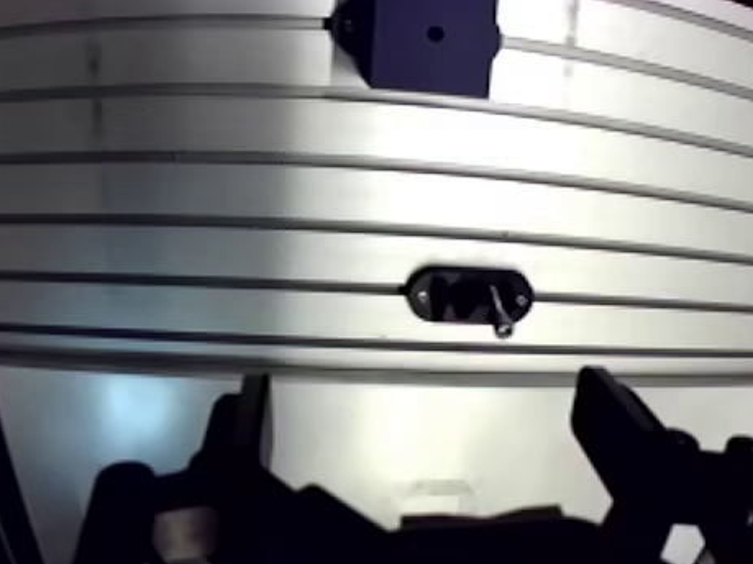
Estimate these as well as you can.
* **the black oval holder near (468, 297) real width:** 5 centimetres.
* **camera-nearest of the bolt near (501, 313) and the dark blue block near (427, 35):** The dark blue block.
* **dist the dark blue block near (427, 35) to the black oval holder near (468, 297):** 21 centimetres.
